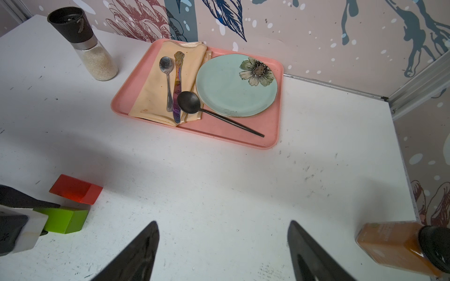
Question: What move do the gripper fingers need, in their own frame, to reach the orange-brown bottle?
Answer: 22.4 cm to the right; 10.7 cm down; 5.6 cm forward.

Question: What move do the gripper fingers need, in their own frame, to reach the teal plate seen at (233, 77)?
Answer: 2.1 cm to the right; 3.8 cm up; 37.1 cm forward.

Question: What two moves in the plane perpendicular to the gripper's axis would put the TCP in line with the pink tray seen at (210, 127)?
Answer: 3.4 cm to the left; 4.7 cm down.

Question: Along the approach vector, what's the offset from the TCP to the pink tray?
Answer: 26.2 cm.

